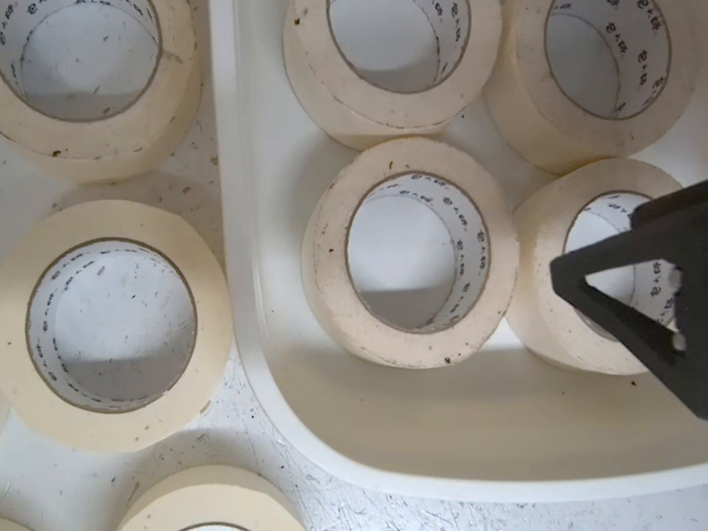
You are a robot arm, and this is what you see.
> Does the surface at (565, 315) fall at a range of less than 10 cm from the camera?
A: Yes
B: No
B
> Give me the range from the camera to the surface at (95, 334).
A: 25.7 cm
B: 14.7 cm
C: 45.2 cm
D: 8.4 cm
A
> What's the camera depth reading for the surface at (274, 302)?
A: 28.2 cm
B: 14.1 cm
A
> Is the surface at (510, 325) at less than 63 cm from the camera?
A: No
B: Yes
B
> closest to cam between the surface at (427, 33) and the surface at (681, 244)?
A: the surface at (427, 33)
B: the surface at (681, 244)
B
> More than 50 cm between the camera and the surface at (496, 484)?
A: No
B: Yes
A
